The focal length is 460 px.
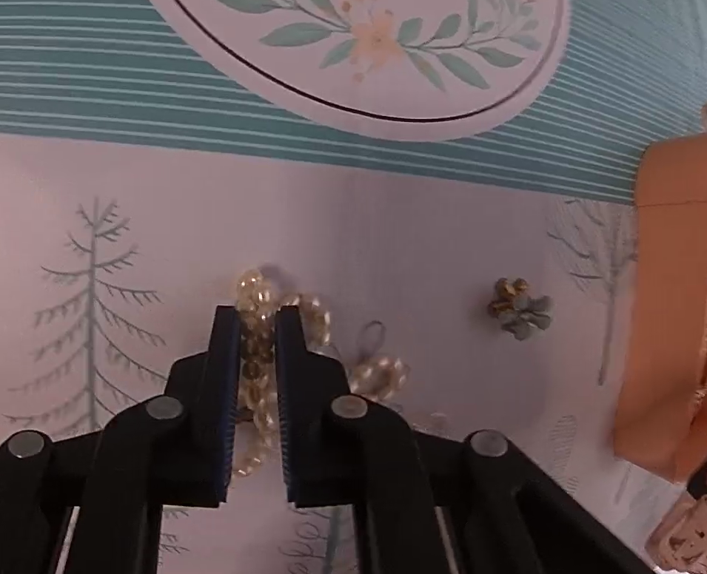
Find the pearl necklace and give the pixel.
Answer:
(264, 320)

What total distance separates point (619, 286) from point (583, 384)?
4.8 cm

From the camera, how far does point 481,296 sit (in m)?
0.17

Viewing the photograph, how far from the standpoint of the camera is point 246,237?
134 mm

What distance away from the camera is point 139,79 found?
0.12m

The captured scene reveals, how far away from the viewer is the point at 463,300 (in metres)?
0.16

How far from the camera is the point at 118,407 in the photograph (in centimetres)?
12.7

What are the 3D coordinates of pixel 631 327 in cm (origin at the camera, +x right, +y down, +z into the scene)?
(14.4, 2.8, 20.3)

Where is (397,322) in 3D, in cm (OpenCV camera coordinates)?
(1.5, 1.2, 15.4)

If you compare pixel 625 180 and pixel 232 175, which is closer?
pixel 232 175

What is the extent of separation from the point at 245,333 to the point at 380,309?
0.04 metres

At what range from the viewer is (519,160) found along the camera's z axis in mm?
165

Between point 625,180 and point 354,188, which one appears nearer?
point 354,188

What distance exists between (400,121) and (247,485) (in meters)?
0.14

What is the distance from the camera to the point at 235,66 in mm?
125

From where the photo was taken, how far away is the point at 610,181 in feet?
0.61

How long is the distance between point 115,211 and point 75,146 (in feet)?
0.08

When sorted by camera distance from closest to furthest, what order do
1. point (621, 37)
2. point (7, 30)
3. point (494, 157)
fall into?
point (7, 30) < point (494, 157) < point (621, 37)
